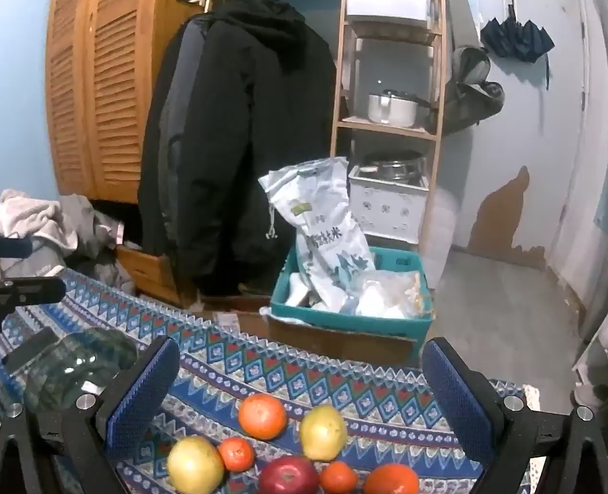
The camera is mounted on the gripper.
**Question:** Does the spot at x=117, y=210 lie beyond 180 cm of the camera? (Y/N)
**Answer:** N

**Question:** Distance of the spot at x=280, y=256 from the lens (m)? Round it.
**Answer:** 0.78 m

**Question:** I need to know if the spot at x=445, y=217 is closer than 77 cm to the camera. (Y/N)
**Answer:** N

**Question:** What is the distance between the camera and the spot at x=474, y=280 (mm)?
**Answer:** 1328 mm

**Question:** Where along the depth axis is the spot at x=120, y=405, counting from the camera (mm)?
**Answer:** 65 mm

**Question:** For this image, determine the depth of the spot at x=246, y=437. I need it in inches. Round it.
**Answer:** 13 in

